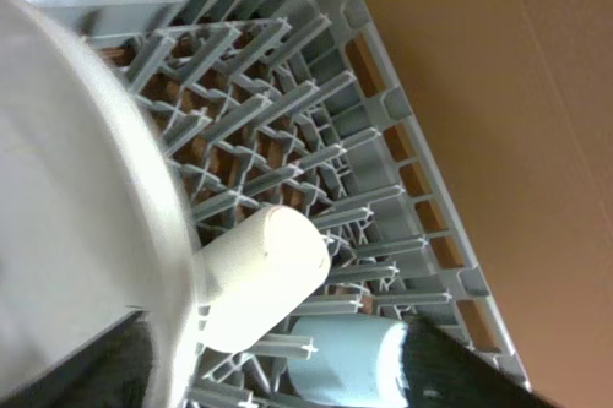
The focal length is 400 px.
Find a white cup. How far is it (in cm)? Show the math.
Location: (260, 273)
Edge pixels: (218, 238), (284, 315)
Size in pixels = √((284 − 218)² + (315 − 238)²) = 101 px
Real size ≈ 6.5 cm
Distance from the camera = focal length × real size ÷ size in pixels = 400 × 6.5 ÷ 101 = 25.7 cm
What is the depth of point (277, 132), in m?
0.38
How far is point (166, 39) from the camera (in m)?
0.27
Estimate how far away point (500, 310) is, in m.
0.53
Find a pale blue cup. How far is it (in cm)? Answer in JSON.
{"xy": [347, 354], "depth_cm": 28.1}
